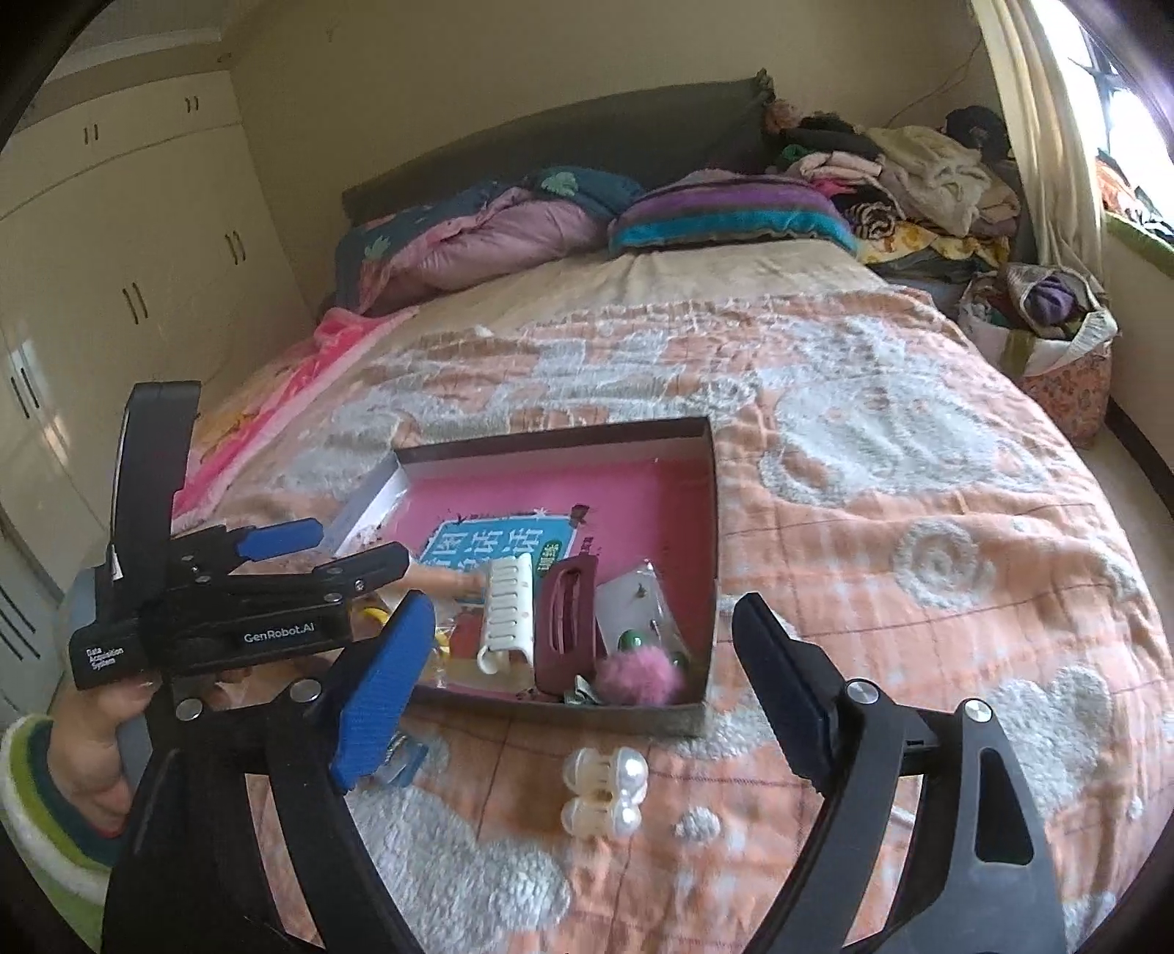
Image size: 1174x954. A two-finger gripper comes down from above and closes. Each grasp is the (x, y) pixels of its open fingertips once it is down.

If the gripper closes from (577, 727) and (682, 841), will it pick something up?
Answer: No

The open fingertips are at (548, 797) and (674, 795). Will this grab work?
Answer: Yes

